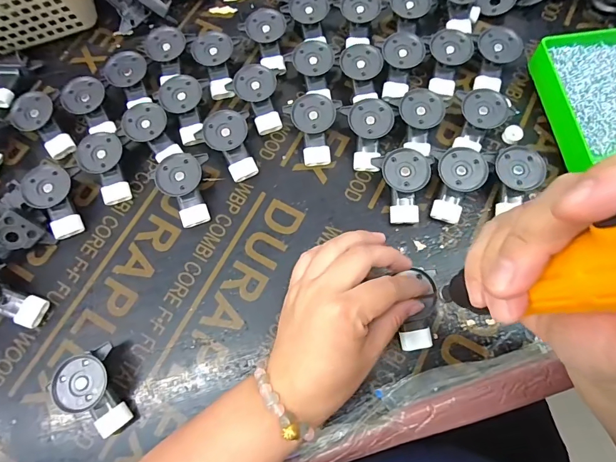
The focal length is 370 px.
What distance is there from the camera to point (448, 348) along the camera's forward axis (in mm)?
320

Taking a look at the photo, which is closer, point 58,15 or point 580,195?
point 580,195

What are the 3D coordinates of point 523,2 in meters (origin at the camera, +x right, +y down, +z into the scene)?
(0.249, -0.265, 0.429)

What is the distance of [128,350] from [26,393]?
90 mm

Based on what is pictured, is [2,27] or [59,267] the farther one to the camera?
[2,27]

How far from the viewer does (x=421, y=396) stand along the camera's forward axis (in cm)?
30.5

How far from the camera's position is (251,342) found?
327 millimetres

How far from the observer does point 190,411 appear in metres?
0.31

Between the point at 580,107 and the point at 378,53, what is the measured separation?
0.677 ft

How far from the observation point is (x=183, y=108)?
376mm

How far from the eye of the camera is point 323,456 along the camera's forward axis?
0.30 meters

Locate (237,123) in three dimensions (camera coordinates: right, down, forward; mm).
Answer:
(-69, -106, 364)

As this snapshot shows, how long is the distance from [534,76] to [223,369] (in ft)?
1.37

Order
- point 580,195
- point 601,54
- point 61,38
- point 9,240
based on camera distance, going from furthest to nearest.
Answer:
1. point 61,38
2. point 601,54
3. point 9,240
4. point 580,195

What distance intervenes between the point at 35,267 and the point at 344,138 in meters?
0.33

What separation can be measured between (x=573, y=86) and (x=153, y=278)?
453 mm

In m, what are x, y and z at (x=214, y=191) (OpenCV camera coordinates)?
(-0.094, -0.040, 0.373)

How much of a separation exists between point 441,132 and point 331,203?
13.8 cm

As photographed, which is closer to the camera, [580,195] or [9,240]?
[580,195]

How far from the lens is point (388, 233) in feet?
1.16

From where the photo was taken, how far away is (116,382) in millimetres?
314

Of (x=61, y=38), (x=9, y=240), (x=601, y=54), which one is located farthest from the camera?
(x=61, y=38)

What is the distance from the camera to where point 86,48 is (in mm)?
431
